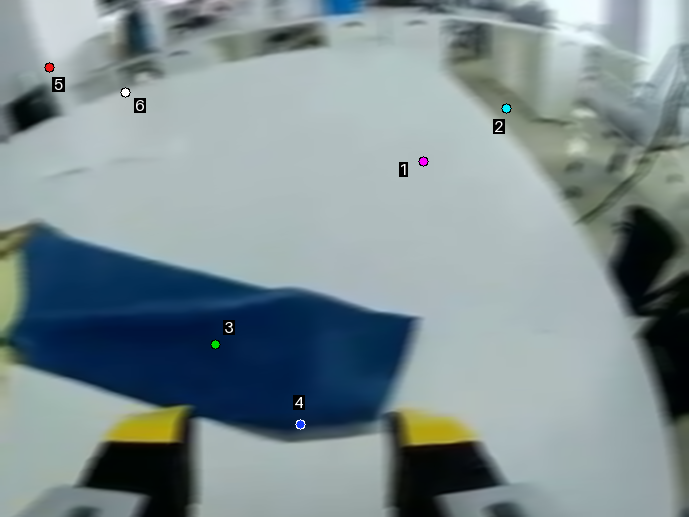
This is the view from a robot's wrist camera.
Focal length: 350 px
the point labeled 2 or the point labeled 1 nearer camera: point labeled 1
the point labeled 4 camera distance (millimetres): 155
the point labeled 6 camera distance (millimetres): 830
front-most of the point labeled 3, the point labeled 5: point labeled 3
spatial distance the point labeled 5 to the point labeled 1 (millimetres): 3075
